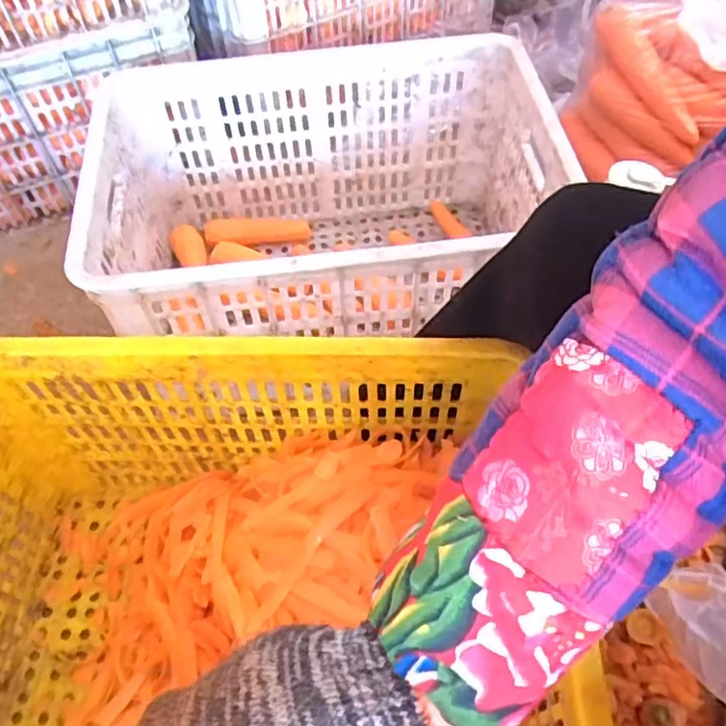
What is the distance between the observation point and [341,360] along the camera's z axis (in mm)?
528

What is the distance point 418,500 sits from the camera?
57.4cm

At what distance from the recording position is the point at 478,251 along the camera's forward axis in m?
0.61

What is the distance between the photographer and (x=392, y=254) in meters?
0.61

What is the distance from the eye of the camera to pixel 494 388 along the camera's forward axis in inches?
21.97

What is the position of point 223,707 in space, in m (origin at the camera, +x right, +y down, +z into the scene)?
(-0.051, 0.126, 0.233)

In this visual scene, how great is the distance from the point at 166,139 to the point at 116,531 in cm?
50.7

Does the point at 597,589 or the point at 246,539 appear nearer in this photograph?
the point at 597,589

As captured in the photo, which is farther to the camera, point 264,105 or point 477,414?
point 264,105

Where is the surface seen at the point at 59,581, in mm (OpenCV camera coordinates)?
(-336, 241, 707)

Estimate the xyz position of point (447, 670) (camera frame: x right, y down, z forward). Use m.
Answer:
(0.031, 0.112, 0.233)

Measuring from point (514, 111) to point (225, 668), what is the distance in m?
0.76

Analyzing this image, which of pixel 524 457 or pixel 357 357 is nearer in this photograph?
pixel 524 457

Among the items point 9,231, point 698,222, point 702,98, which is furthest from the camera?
point 9,231

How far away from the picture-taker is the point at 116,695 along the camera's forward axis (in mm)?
625

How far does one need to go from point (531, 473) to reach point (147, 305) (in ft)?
1.63

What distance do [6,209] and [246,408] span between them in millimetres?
649

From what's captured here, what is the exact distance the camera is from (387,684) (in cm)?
23.9

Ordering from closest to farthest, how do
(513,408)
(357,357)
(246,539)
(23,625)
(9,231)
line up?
(513,408) → (357,357) → (246,539) → (23,625) → (9,231)

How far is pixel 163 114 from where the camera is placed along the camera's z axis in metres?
0.82

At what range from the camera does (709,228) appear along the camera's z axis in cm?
22.6

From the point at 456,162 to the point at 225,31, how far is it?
40.8 cm

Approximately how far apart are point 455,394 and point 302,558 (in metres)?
0.20
